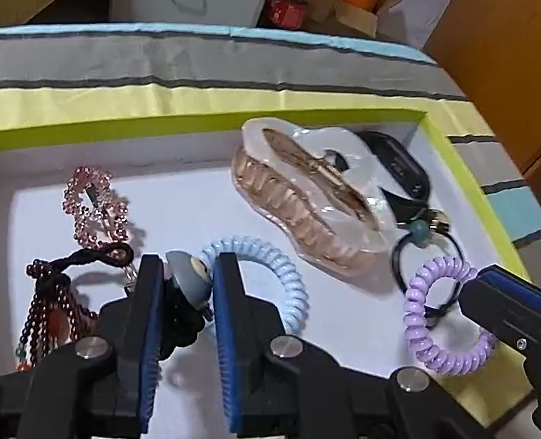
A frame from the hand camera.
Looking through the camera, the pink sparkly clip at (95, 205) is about 17.6 cm away.
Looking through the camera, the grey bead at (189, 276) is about 12.3 cm away.
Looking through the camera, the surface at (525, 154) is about 75.3 cm away.
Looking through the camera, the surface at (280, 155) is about 19.3 cm away.
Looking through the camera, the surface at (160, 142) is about 19.2 cm away.
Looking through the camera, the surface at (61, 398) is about 6.1 cm away.
